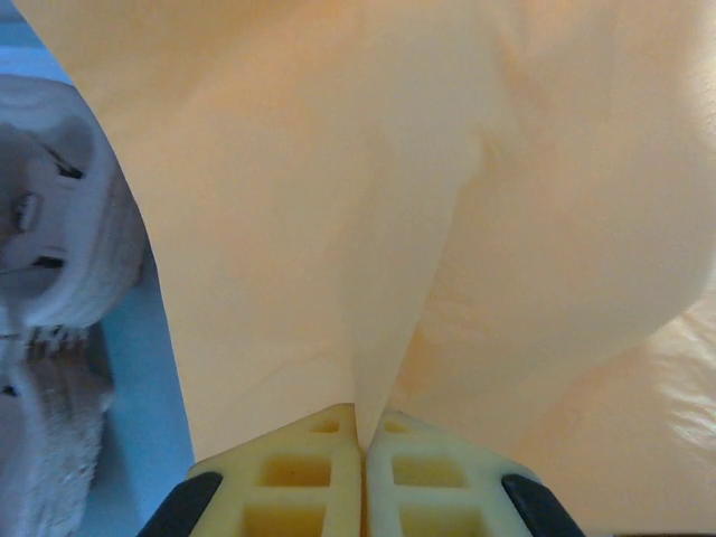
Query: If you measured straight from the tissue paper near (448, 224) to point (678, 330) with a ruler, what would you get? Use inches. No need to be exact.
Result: 3 in
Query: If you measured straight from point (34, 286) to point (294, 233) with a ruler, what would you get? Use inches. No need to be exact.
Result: 5 in
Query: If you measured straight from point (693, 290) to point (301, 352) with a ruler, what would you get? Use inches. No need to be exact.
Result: 5 in
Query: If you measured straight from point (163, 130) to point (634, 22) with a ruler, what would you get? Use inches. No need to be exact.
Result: 7 in
